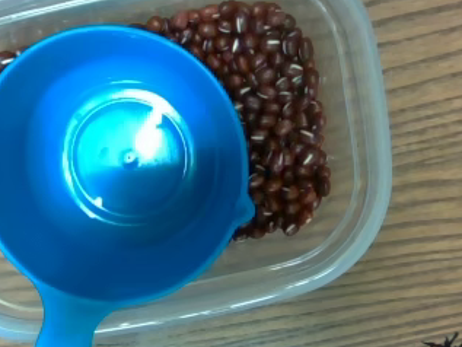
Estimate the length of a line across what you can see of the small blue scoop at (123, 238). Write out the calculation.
Physical size ≈ 7.4 cm
Endpoints: (2, 251), (235, 227)
Size in pixels = √((235 − 2)² + (251 − 227)²) = 234 px
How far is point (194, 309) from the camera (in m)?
0.159
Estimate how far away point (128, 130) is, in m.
0.180
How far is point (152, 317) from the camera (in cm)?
15.9
